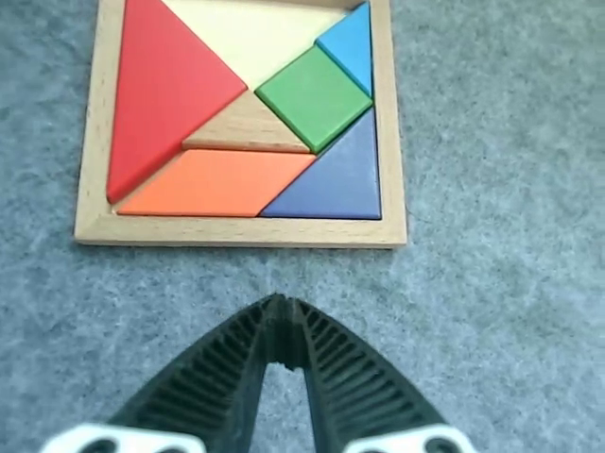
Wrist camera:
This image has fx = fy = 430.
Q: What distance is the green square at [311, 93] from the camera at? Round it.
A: About 0.18 metres.
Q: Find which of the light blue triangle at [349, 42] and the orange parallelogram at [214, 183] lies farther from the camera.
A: The light blue triangle.
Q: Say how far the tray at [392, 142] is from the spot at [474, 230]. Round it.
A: About 0.05 metres.
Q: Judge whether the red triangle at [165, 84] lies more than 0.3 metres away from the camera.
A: No.
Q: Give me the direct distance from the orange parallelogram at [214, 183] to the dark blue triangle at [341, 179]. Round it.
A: About 0.05 metres.
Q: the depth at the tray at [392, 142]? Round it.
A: About 0.18 metres.
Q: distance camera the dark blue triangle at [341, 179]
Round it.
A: About 0.17 metres.
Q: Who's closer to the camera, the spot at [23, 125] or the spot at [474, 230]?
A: The spot at [23, 125].
